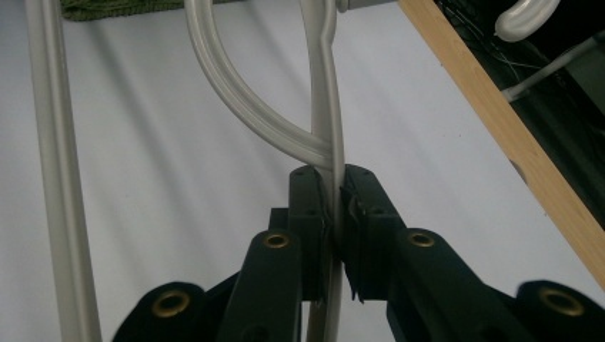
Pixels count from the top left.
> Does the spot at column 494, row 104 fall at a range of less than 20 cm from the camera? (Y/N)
N.
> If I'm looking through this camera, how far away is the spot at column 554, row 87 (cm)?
About 158.3 cm.
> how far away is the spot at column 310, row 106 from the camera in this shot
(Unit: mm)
About 282 mm.
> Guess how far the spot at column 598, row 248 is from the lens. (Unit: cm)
About 36.4 cm.
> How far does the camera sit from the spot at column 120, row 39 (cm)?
About 24.6 cm.
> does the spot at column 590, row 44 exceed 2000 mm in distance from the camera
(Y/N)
N.
